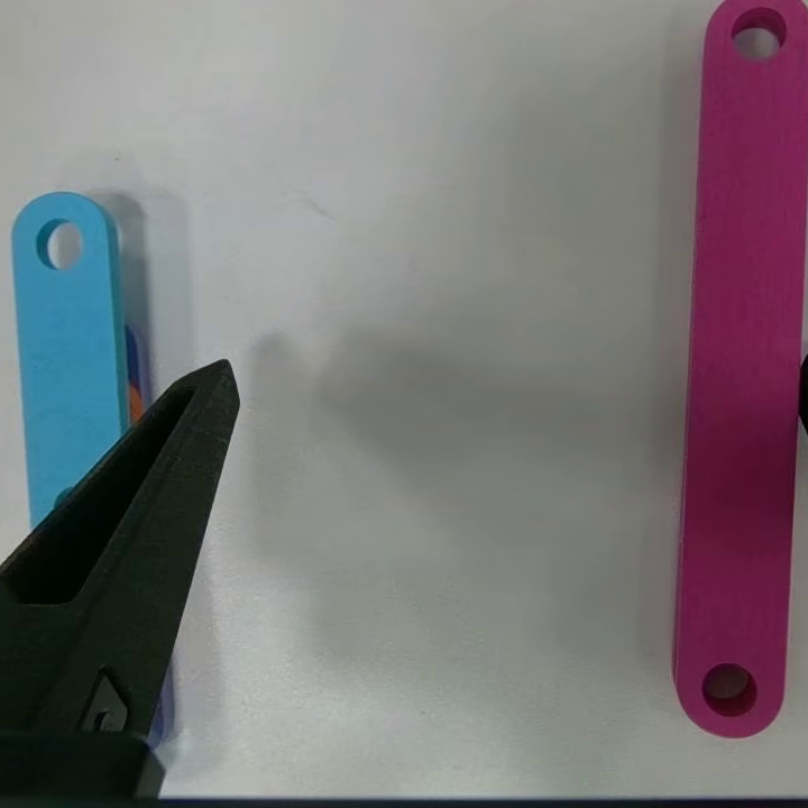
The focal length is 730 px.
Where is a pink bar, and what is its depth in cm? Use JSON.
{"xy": [751, 214], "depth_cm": 12.2}
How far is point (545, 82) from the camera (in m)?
0.14
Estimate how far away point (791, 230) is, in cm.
12.1
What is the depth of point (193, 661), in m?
0.14
